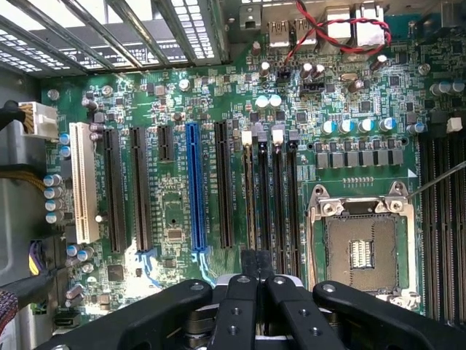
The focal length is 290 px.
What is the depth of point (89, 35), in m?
0.216
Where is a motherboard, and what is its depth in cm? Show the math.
Position in the image: (188, 168)
Edges: (48, 173), (420, 164)
Apparent span = √((420 − 48)² + (173 − 164)²) = 372 px
Physical span ≈ 27.7 cm
Depth = focal length × physical span / apparent span = 290 × 27.7 / 372 = 21.6 cm
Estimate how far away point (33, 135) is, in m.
0.196
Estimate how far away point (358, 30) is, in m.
0.175
